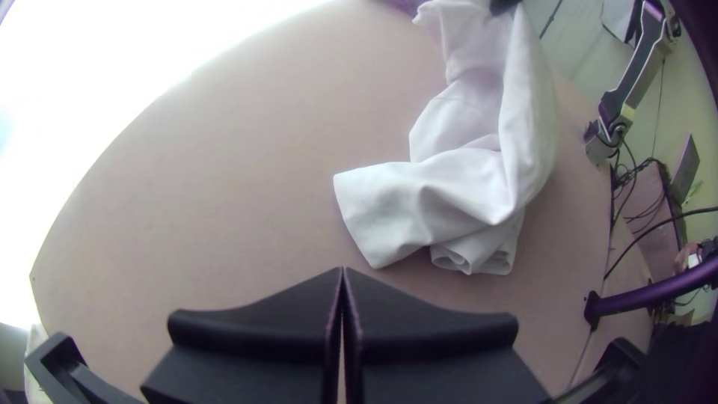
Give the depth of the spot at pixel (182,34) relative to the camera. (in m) Roughly 0.38 m
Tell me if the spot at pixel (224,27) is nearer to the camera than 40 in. Yes
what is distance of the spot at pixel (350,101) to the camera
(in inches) Roughly 13 in
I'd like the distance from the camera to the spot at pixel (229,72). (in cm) Roughly 34 cm
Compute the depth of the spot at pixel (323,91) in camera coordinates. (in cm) Roughly 32 cm
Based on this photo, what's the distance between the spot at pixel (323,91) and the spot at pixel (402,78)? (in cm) Roughly 12 cm
